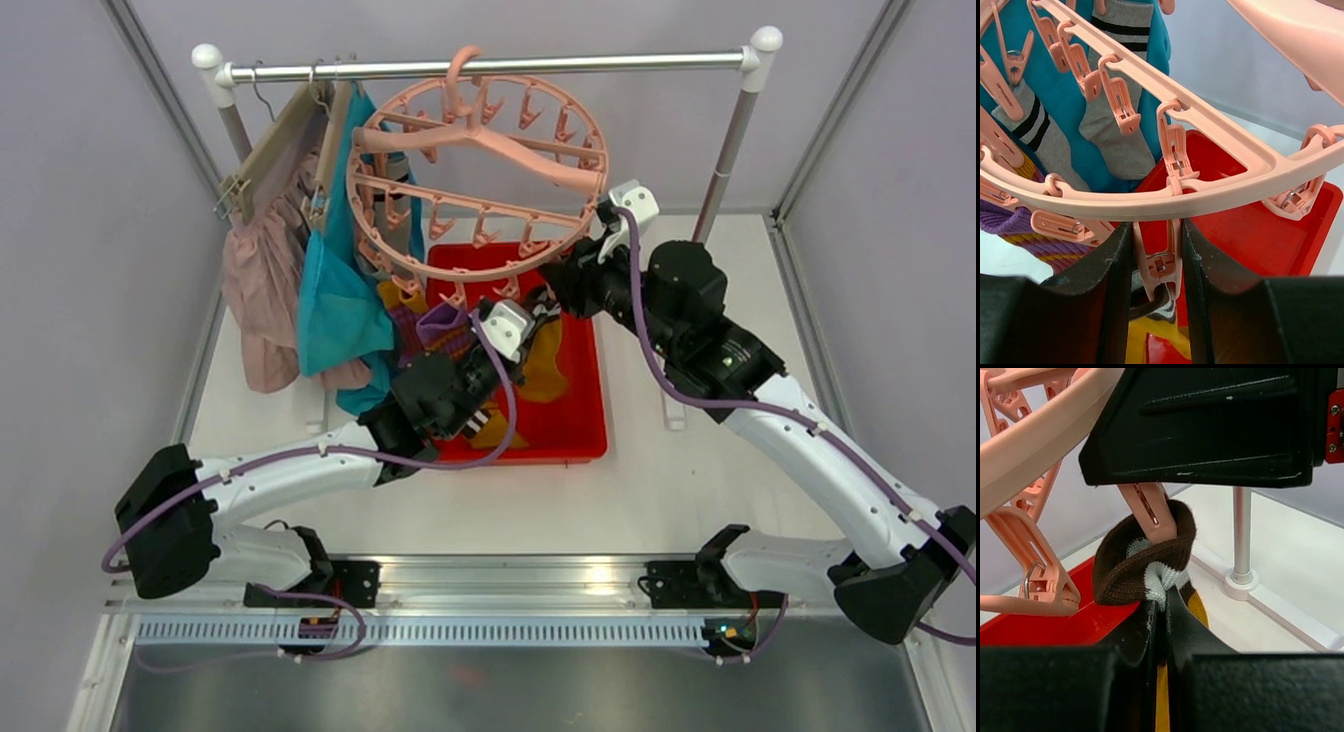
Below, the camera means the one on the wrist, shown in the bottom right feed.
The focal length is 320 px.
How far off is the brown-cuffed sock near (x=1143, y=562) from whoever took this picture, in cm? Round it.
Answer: Its depth is about 12 cm.
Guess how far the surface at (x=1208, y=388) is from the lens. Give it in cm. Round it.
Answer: 9 cm, roughly.
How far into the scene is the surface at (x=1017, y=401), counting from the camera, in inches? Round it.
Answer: Depth: 6 in.
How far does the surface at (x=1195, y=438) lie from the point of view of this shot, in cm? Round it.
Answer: Looks like 10 cm.
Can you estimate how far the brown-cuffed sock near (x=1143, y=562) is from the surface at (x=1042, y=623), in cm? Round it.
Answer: It's about 44 cm.
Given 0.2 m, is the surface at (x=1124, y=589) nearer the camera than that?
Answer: Yes.
